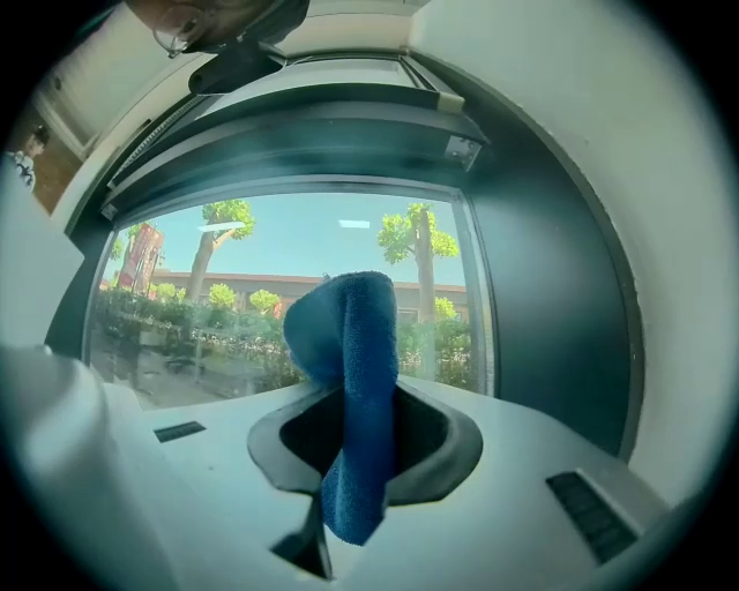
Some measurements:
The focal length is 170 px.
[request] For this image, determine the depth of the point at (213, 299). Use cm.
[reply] 21.2 cm
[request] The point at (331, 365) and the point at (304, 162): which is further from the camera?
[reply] The point at (304, 162)
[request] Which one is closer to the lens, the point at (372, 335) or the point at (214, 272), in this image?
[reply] The point at (372, 335)
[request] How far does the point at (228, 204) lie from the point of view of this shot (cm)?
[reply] 22.8 cm
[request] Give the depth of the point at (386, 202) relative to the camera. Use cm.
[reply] 23.4 cm
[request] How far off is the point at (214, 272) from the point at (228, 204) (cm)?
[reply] 11.8 cm
